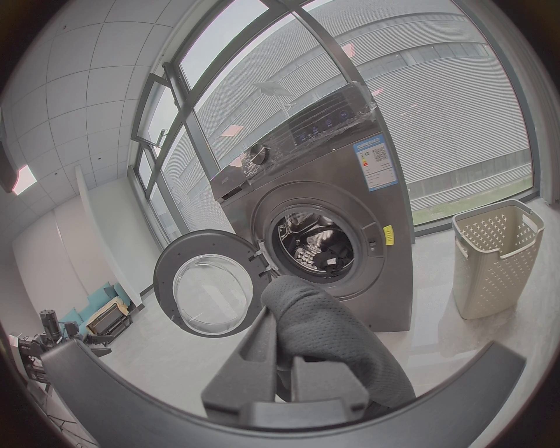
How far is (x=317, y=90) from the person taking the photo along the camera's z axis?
0.851 meters

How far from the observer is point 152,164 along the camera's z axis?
7.120 ft

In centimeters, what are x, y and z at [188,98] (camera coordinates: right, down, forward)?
(-105.5, -144.3, 125.1)

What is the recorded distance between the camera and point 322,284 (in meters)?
0.514

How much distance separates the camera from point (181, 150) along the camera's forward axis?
1736 millimetres

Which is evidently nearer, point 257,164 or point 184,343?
point 257,164

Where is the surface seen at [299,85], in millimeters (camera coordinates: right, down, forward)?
(138, -1036, 879)

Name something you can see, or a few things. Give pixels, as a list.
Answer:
- garment (327, 332)

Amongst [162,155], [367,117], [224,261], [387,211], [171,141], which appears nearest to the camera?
[367,117]

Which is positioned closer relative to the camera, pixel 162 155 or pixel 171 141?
pixel 171 141

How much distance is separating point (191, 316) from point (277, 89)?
152.4 centimetres

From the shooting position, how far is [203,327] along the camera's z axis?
0.439 metres

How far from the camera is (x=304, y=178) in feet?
1.230

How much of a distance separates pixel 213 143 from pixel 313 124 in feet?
5.092

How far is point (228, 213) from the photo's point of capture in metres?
0.589

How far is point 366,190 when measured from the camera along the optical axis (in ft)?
1.024

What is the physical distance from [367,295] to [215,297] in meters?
0.522

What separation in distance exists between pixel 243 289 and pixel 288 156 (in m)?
0.454
